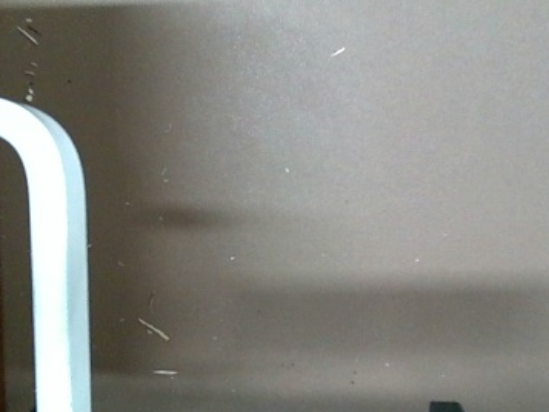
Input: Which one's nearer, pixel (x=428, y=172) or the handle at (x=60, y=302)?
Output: the handle at (x=60, y=302)
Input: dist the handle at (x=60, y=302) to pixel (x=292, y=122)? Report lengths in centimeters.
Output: 16.3 centimeters
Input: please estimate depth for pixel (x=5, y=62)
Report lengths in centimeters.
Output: 27.2 centimeters
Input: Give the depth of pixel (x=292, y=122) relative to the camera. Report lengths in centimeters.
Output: 26.3 centimeters
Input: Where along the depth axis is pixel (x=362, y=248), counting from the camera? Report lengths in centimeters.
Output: 26.5 centimeters
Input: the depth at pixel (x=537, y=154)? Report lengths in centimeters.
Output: 25.5 centimeters
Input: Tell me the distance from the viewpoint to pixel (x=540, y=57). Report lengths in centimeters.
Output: 25.2 centimeters
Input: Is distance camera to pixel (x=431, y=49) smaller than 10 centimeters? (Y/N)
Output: N
